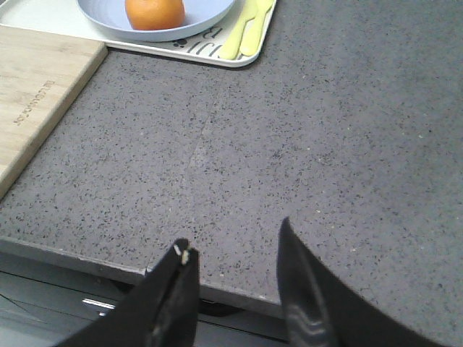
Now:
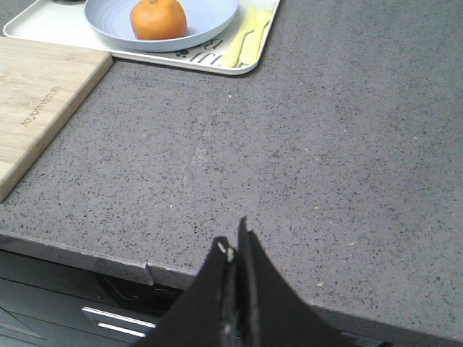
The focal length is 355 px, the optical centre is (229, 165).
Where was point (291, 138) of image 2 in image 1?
[293, 137]
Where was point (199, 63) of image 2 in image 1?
[197, 54]
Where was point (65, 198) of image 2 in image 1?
[62, 201]
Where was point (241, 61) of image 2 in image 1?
[241, 52]
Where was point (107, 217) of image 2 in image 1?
[105, 221]
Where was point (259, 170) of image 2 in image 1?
[260, 171]
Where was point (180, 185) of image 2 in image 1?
[179, 187]
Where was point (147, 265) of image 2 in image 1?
[147, 272]
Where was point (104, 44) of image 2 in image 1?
[98, 33]
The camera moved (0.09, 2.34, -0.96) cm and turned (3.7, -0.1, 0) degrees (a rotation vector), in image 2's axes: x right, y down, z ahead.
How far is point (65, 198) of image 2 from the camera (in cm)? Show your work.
In image 1: (62, 201)
Lens distortion: small
With the camera's turn undone = (62, 201) rotated by (-3.7, 0.1, 0) degrees = (61, 224)
Disparity in y = 224 - 198 = 26 px
Pixels from centre = 224 - 165 = 59 px
Depth = (focal length · move down - pixels from centre · move ahead) / disparity = (355 · 2.34 - 59 · (-0.96)) / 26 = (830.7 - (-56.64)) / 26 = 887.34 / 26 = 34.1 cm
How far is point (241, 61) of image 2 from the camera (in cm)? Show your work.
In image 1: (241, 52)
Lens distortion: small
With the camera's turn undone = (241, 52) rotated by (-3.7, 0.1, 0) degrees = (241, 77)
Disparity in y = 77 - 61 = 16 px
Pixels from centre = 77 - 165 = -88 px
Depth = (focal length · move down - pixels from centre · move ahead) / disparity = (355 · 2.34 - (-88) · (-0.96)) / 16 = (830.7 - 84.48) / 16 = 746.22 / 16 = 46.6 cm
